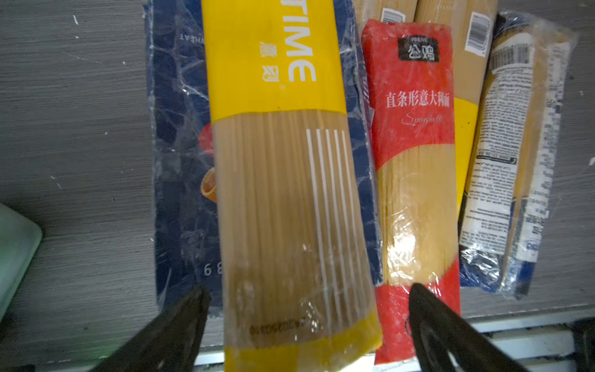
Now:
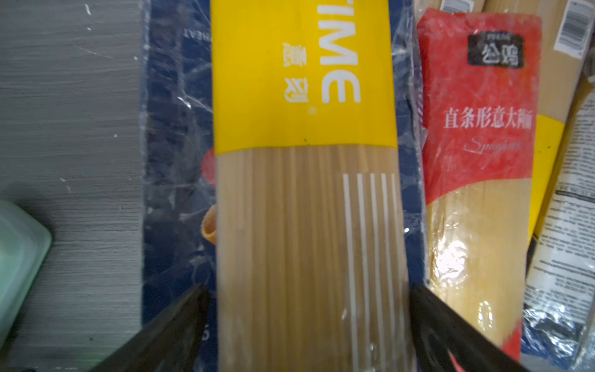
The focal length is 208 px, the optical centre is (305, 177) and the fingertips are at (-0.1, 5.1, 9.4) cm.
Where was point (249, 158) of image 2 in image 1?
[239, 121]
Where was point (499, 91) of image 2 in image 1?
[422, 79]
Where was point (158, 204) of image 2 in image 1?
[166, 167]
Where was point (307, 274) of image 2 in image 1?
[285, 200]
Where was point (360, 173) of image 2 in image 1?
[318, 129]
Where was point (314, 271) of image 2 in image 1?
[290, 198]
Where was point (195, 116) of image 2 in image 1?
[191, 101]
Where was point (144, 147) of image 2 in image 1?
[153, 123]
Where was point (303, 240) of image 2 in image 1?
[281, 176]
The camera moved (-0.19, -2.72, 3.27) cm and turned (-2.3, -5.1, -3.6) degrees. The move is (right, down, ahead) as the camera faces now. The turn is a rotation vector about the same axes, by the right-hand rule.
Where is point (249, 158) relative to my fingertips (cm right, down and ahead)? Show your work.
In image 1: (239, 121)
Lens distortion: small, but non-square pixels can throw off triangulation
Depth ≈ 8.0 cm
Right of the camera = (x - centre x) · depth / focal length = (249 - 305) · 8.0 / 208 = -2.2 cm
Down from the camera = (y - centre y) · depth / focal length = (158 - 177) · 8.0 / 208 = -0.7 cm
From the fingertips = (right, down, depth) - fingertips = (-2.2, -0.7, 8.0) - (-0.1, 5.1, 9.4) = (-2.1, -5.8, -1.4) cm
Between the fingers? no
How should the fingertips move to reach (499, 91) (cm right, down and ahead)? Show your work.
In image 1: (422, 79)
Lens distortion: small
Without the rotation = (422, 79) rotated by (2.3, 5.1, 3.6) degrees = (457, 71)
Shift in x = 457 - 499 = -42 px
Pixels from centre = 457 - 305 = 152 px
Depth = (focal length · move right - pixels from centre · move ahead) / shift = (208 · (-0.19) - 152 · 3.27) / (-42) = (-39.52 - 497.04) / (-42) = -536.56 / (-42) = 12.8 cm
Right of the camera ≈ 12.0 cm
Down from the camera ≈ -4.9 cm
From the fingertips = (right, down, depth) - fingertips = (12.0, -4.9, 12.8) - (-0.1, 5.1, 9.4) = (12.1, -10.0, 3.4) cm
Between the fingers? no
